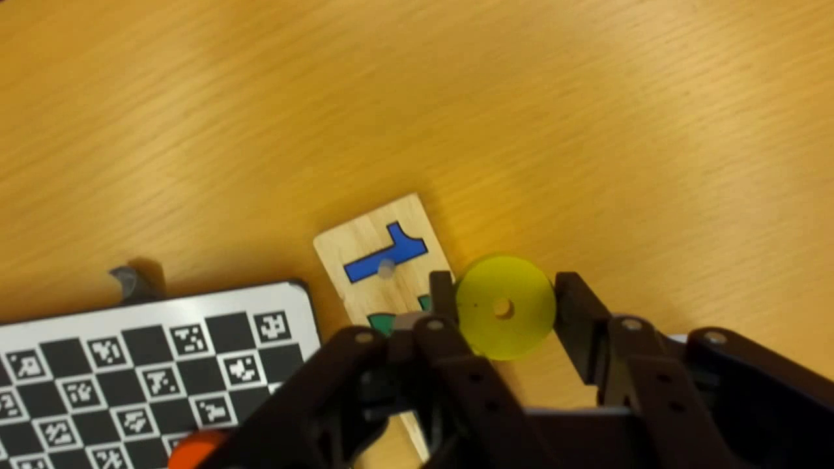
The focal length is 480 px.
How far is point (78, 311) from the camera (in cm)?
22.2
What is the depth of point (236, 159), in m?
0.22
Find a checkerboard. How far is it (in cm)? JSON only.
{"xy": [128, 375], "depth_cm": 22.9}
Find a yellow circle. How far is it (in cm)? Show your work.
Pixel: (505, 295)
Edges: (499, 256), (513, 358)
Size in the image = √((513 - 499)² + (358 - 256)²) = 103 px
Real size ≈ 3.8 cm
Depth = focal length · real size / size in the image = 480 · 3.8 / 103 = 17.7 cm
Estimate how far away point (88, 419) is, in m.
0.24
